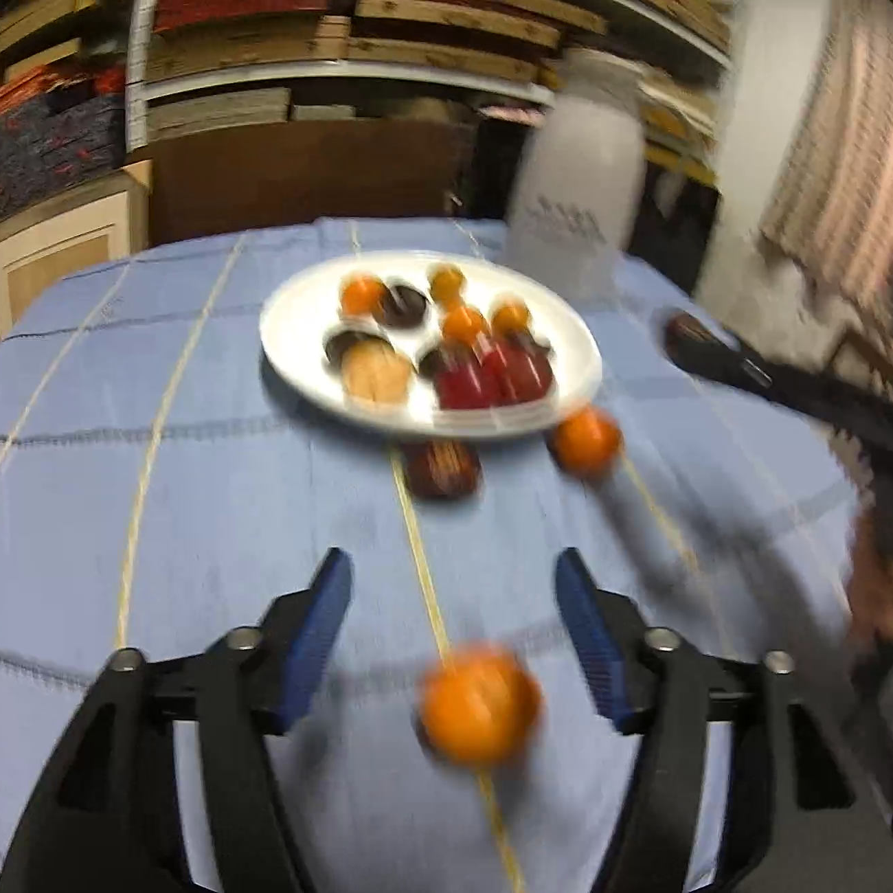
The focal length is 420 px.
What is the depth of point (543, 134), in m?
0.346
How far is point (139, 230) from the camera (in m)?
0.744
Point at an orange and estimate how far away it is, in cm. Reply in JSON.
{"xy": [586, 442], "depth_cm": 24.1}
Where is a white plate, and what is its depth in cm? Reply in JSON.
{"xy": [299, 317], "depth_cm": 31.4}
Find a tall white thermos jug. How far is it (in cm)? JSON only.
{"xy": [582, 172], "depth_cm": 34.5}
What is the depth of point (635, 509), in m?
0.250
